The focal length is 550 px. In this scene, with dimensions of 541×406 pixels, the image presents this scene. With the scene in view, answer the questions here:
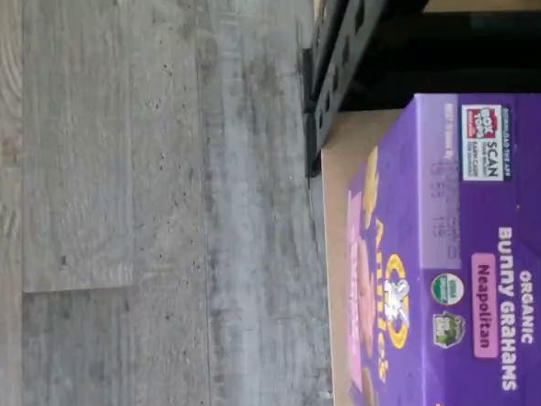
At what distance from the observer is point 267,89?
0.464 metres

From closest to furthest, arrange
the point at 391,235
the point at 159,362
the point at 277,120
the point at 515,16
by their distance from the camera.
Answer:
the point at 391,235 < the point at 515,16 < the point at 159,362 < the point at 277,120

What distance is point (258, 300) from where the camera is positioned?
0.438 meters

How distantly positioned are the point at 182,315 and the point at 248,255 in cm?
6.9

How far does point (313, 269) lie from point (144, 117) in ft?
0.606

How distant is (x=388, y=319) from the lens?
8.47 inches

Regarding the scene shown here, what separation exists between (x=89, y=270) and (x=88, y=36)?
0.192 m

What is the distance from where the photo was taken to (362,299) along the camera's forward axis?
27.6 centimetres

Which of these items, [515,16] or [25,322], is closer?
[515,16]

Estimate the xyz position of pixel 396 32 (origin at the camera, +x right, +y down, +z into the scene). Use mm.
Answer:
(64, -87, 284)

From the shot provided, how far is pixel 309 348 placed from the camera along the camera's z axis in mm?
434

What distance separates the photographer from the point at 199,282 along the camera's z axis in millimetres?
439

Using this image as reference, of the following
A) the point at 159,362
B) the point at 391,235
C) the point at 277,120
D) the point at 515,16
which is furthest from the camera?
the point at 277,120

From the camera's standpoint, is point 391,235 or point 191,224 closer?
point 391,235

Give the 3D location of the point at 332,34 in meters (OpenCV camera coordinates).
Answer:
(0.035, -0.096, 0.319)

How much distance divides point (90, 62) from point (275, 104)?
0.510 feet

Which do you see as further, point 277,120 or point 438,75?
point 277,120

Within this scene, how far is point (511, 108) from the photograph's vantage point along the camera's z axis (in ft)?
0.586

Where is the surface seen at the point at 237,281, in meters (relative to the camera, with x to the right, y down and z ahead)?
(-0.026, 0.062, 0.440)

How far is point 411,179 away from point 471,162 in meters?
0.019

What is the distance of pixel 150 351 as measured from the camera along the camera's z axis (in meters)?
0.429

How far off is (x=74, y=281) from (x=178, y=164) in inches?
4.80

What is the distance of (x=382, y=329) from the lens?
0.227 metres
